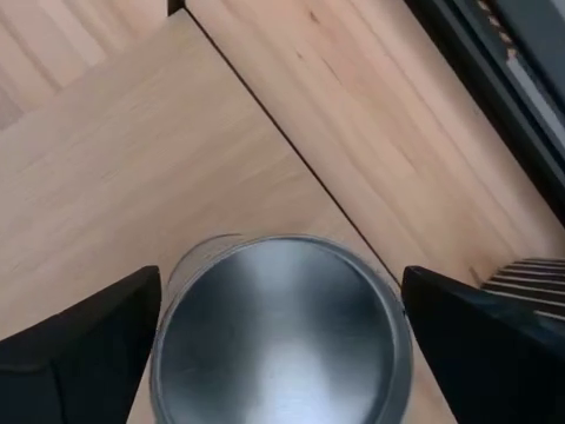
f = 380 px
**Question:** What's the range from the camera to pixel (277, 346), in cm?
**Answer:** 9.9 cm.

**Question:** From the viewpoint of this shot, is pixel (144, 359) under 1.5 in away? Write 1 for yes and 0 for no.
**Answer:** 0

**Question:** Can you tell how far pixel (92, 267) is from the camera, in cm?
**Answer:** 17.1 cm.

